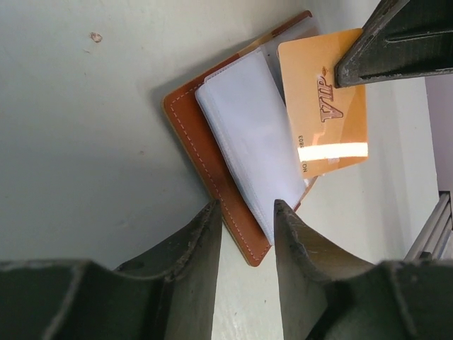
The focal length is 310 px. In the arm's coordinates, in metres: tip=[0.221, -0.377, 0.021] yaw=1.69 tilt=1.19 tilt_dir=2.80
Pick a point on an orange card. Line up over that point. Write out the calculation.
Orange card: at (326, 109)
Spot straight below the gripper: (230, 207)
Error right in the picture ≈ 0.060 m
Error up in the picture ≈ 0.059 m
Picture right, in the arm's axes = (cos(yaw), sin(yaw)) = (cos(1.69), sin(1.69)) = (-0.119, 0.993)
Picture up, in the arm's axes = (-sin(yaw), cos(yaw)) = (-0.993, -0.119)
Move = error right * picture right + error up * picture up = 0.060 * (-0.119, 0.993) + 0.059 * (-0.993, -0.119) = (-0.066, 0.053) m
New position = tip + move = (0.221, -0.377) + (-0.066, 0.053) = (0.155, -0.324) m
Distance to move = sqrt((-0.066)^2 + 0.053^2) = 0.085 m
Lined up already (within 0.02 m)? 0.085 >= 0.02, so no
